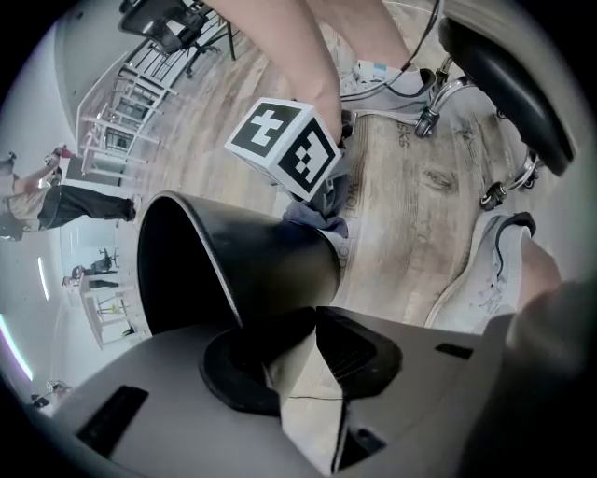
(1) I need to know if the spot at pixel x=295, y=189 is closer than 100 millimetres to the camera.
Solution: no
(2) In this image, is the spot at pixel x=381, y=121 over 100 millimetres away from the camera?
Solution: yes
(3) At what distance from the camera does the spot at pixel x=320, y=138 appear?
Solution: approximately 111 millimetres
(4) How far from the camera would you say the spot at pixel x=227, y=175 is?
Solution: approximately 400 millimetres
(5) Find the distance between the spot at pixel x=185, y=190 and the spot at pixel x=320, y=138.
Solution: approximately 667 millimetres
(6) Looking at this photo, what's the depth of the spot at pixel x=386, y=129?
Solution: approximately 237 millimetres
